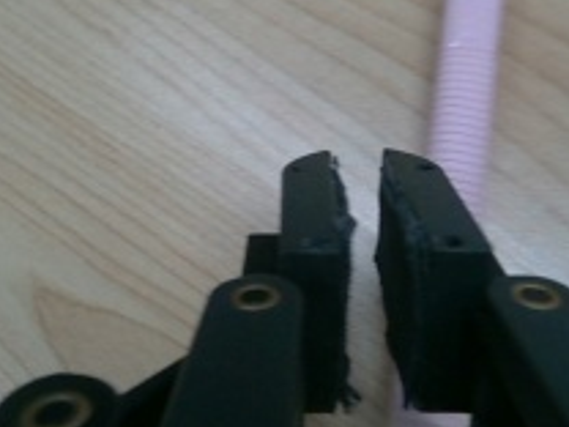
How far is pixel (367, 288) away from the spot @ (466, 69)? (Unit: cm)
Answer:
6 cm
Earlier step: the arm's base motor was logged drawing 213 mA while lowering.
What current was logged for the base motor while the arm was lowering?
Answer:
213 mA
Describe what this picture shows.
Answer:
A black gripper with two jaws is held over a light wood-grain surface, with a slim pinkish-purple ridged rod lying beneath it.
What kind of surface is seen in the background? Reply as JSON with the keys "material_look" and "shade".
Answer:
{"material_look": "wood grain", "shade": "light"}
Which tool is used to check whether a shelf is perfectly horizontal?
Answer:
A spirit level
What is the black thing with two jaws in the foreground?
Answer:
A gripper
